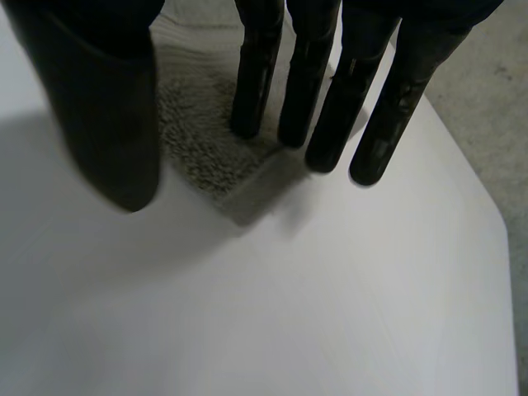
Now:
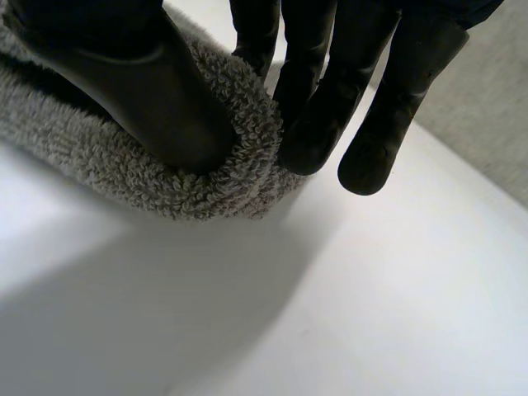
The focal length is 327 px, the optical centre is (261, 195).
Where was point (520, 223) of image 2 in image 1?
[443, 152]
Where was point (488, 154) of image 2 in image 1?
[443, 86]
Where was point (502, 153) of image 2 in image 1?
[455, 86]
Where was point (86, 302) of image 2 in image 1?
out of view
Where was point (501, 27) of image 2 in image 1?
out of view
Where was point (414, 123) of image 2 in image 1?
hidden
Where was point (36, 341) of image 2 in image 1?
out of view
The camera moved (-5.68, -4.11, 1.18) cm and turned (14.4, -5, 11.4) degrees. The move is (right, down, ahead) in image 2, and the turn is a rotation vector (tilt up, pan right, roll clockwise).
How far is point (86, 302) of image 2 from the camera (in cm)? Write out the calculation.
In image 1: out of view, so can't triangulate
Depth ≈ 11.5 cm
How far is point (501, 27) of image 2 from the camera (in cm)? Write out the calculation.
In image 1: out of view, so can't triangulate
Depth ≈ 49.0 cm
